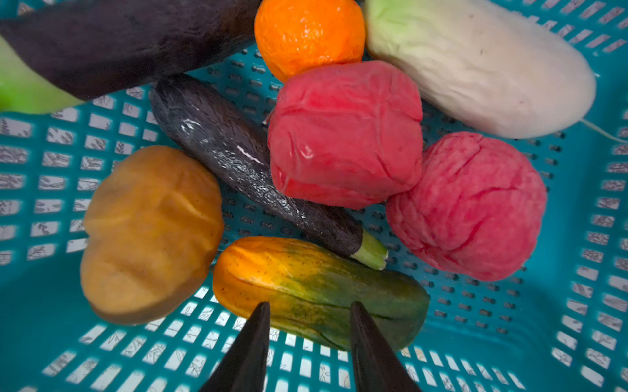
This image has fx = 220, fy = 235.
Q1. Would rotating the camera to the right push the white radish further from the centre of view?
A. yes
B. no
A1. B. no

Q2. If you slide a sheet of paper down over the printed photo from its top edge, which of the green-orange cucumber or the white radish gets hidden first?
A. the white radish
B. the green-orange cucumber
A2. A. the white radish

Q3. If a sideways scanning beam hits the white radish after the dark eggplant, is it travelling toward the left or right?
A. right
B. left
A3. A. right

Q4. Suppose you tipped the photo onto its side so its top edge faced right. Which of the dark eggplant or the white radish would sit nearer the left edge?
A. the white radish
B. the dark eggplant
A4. B. the dark eggplant

